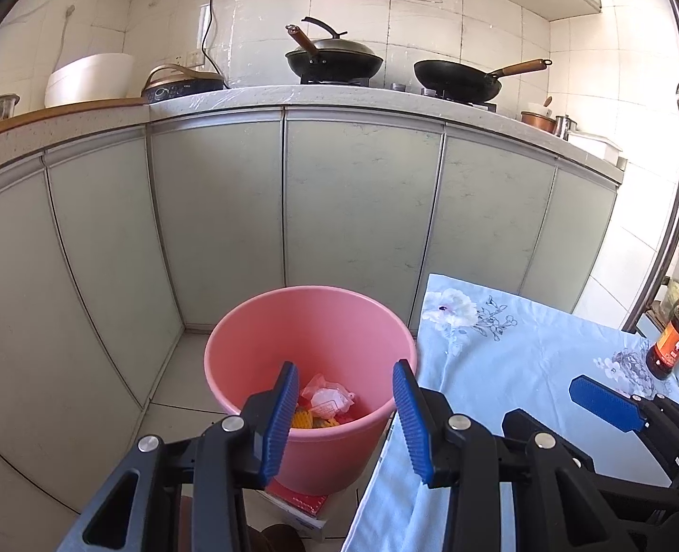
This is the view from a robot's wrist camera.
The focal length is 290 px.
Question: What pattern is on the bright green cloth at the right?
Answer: The cloth is light blue, not green, and it has a floral pattern.

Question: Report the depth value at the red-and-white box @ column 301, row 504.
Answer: 13 inches.

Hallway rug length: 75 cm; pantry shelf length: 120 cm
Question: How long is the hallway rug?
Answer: 75 cm

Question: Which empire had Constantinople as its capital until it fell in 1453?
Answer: The Byzantine Empire

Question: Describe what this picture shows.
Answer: Black gripper jaws with blue pads reach toward a pink bucket in a tiled kitchen, with pans on the counter behind and a floral cloth to the right.

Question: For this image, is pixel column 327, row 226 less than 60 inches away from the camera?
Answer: Yes.

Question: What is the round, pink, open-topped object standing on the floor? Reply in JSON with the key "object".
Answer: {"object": "bucket"}

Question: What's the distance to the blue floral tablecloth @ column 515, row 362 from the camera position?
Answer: 12 inches.

